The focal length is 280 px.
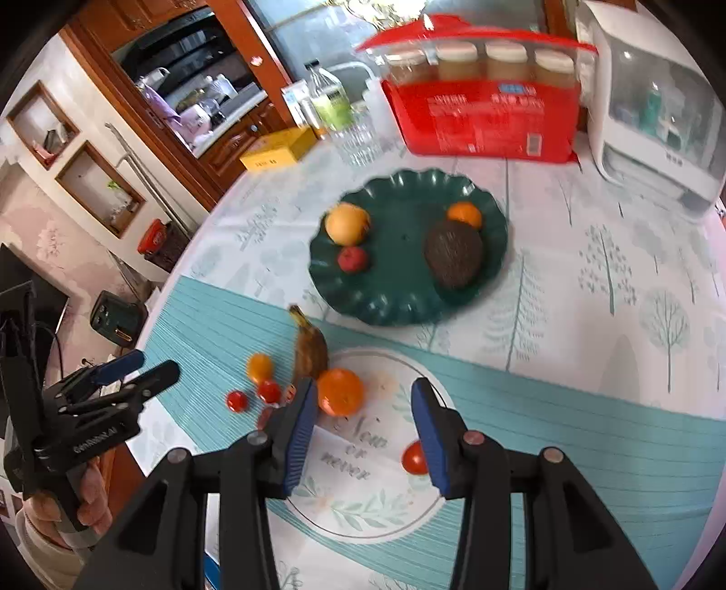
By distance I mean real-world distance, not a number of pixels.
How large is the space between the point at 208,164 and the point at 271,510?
4.960 feet

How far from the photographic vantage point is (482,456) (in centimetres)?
6.9

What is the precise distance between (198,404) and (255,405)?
0.379 feet

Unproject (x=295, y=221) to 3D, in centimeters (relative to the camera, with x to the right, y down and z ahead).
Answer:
(-11.5, -15.2, 43.6)

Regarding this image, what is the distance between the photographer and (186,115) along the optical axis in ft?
3.093

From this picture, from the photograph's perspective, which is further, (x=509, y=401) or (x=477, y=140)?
(x=477, y=140)

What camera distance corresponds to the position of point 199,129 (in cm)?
103.7

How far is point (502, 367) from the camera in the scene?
0.236 meters

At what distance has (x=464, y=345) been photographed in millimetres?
259

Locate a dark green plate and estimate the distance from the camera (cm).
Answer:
(386, 300), 29.9 cm

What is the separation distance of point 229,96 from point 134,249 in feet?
3.544

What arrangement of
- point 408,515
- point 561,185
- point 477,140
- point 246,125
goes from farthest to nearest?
point 246,125
point 477,140
point 561,185
point 408,515

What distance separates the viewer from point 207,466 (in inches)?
2.55

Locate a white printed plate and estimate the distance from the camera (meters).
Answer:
[363, 454], 0.242 meters

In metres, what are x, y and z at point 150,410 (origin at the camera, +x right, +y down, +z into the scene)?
(-0.385, 0.177, 0.368)

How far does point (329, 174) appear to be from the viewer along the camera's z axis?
474mm

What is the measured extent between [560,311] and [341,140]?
0.422 meters

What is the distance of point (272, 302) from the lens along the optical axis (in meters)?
0.368

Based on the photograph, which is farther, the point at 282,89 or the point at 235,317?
the point at 282,89
